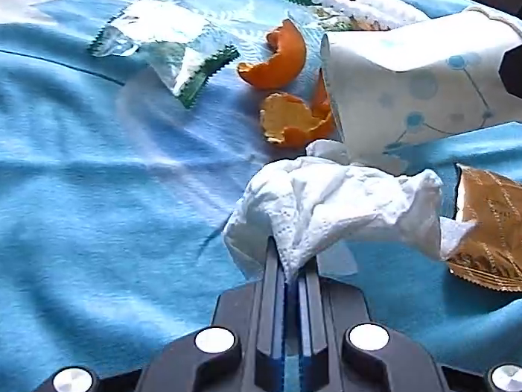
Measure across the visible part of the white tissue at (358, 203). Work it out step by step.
Real span: about 6.2 cm
Edge pixels: (229, 219), (441, 193)
Span in pixels = sqrt((441 - 229)^2 + (219 - 193)^2) = 214 px
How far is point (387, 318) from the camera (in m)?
0.187
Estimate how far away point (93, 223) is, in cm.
16.6
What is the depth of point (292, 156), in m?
0.240
